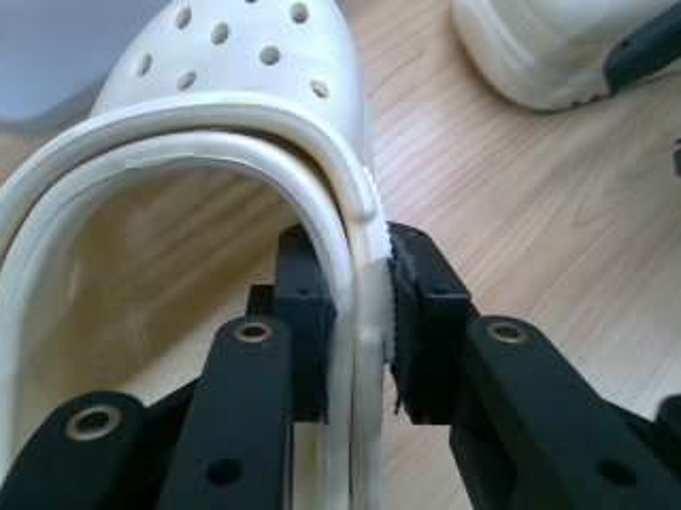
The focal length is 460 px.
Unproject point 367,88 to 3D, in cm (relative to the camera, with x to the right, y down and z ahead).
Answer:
(1.4, -9.1, 25.3)

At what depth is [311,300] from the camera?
8.0cm

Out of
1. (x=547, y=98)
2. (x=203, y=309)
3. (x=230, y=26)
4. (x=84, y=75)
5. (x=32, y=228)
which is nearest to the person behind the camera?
(x=32, y=228)

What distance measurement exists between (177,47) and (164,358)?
0.373 ft

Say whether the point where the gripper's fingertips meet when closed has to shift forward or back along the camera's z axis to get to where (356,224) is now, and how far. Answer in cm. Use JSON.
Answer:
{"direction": "back", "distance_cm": 2.2}

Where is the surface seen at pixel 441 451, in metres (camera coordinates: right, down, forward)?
(0.041, 0.081, 0.193)

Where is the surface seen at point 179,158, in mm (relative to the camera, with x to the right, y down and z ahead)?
(-30, -18, 84)

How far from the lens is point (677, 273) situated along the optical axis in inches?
9.98

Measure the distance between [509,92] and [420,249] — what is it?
0.647 feet

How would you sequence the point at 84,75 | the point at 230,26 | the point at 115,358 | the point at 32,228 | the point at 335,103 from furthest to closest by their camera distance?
the point at 84,75 > the point at 115,358 > the point at 230,26 > the point at 335,103 > the point at 32,228

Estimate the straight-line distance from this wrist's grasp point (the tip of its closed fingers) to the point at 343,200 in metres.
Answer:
0.027

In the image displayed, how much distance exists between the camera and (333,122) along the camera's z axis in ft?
0.328

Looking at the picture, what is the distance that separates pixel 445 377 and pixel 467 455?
0.014 meters

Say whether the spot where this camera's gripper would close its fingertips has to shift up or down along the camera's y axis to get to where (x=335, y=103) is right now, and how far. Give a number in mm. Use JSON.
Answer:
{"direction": "up", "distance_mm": 36}

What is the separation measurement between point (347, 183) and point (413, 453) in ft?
0.467

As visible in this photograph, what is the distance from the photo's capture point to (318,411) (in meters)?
0.084

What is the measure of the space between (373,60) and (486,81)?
6.7cm

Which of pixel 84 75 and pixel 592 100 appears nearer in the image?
pixel 84 75

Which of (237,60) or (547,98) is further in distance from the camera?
(547,98)

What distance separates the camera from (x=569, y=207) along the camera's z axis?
0.831 ft

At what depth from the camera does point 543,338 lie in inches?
2.94

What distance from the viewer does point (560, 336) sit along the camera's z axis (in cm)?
22.5

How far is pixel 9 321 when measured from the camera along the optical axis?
8.4cm

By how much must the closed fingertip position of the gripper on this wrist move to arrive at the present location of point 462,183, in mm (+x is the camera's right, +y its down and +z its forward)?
(61, -39, 132)

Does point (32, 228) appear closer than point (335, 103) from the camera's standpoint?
Yes

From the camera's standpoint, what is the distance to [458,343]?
0.268 feet

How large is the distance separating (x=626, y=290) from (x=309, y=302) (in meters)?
0.221
